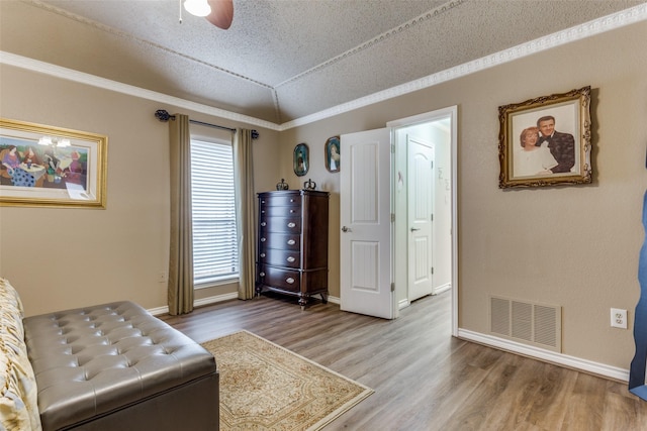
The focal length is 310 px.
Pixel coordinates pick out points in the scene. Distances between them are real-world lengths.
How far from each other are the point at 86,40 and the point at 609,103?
14.3 feet

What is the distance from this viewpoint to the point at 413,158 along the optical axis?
413 centimetres

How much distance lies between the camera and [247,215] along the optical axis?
4328 millimetres

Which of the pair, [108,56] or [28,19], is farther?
[108,56]

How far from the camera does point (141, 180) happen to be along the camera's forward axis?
3.49 meters

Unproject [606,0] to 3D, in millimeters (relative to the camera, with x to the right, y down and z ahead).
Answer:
(1980, -1509, 2170)

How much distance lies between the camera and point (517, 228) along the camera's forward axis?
265 cm

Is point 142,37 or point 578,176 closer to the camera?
point 578,176

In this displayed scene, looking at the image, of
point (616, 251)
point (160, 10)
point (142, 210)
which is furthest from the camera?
point (142, 210)

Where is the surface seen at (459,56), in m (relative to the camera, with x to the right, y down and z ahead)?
(1.27, -1.49, 2.88)

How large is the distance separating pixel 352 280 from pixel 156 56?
10.6 ft

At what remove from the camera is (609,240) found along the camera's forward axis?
2.25m

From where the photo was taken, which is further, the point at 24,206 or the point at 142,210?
the point at 142,210

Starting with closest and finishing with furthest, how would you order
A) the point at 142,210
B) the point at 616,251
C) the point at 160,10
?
the point at 616,251
the point at 160,10
the point at 142,210

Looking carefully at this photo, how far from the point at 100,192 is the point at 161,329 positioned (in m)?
2.16

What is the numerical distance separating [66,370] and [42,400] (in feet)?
0.67

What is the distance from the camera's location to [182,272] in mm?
3674

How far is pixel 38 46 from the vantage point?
2.75 m

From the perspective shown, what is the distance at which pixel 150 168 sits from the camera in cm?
356

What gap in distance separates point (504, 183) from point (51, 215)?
4.17 meters

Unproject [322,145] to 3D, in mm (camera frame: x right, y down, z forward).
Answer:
(-7, -971, 4309)

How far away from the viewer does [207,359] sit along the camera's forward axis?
148 centimetres

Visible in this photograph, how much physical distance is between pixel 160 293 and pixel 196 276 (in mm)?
465
